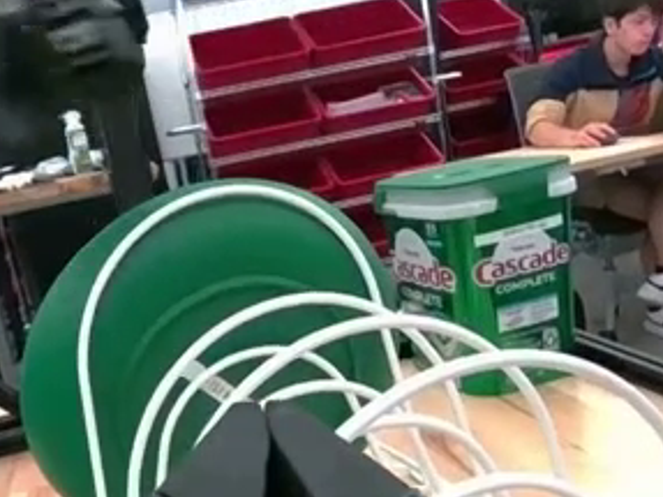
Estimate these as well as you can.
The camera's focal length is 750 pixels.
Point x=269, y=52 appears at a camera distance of 145 inches.
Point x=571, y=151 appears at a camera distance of 106 inches.
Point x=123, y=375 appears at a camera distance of 15 inches.
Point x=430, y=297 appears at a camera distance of 28 inches.
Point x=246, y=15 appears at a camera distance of 147 inches.
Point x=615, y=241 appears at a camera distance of 125 inches.
